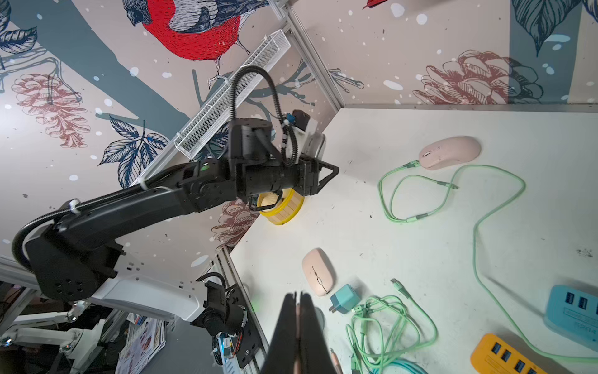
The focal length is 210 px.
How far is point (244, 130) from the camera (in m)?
0.327
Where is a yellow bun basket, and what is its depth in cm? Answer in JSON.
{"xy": [283, 212], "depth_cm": 66.0}
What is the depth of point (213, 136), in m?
0.715
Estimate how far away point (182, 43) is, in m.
0.605
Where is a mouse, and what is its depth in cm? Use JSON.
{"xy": [457, 150], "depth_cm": 43.7}
